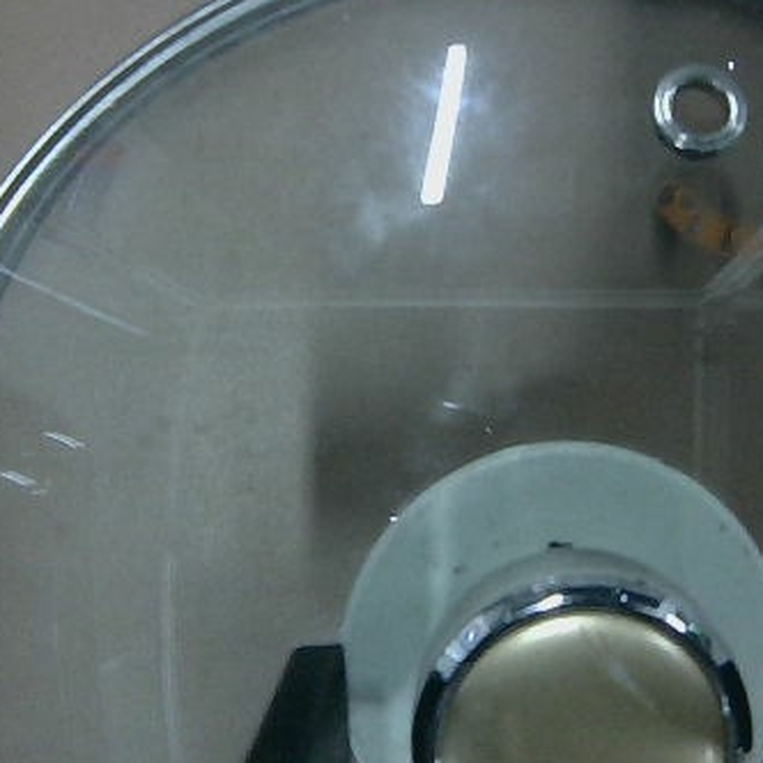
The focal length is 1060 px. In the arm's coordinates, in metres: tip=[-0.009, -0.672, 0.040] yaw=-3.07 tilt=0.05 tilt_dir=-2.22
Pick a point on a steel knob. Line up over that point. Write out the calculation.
Steel knob: pixel (573, 722)
Where the gripper would land: (587, 690)
Offset right in the picture ≈ -0.005 m
Offset up in the picture ≈ 0.005 m, ignoring height (the point only appears below the landing spot because of the viewpoint)
Picture right, in the arm's axes = (cos(yaw), sin(yaw)) = (cos(-3.07), sin(-3.07)) = (-0.997, -0.072)
Picture up, in the arm's axes = (-sin(yaw), cos(yaw)) = (0.072, -0.997)
Move = offset right × picture right + offset up × picture up = -0.005 × (-0.997, -0.072) + 0.005 × (0.072, -0.997) = (0.005, -0.005) m
Goal = tip + move = (-0.009, -0.672) + (0.005, -0.005) = (-0.004, -0.677) m
Distance to move = √(0.005² + (-0.005)²) = 0.007 m
Lined up to begin with (within 0.02 m)? 0.007 < 0.02, so yes
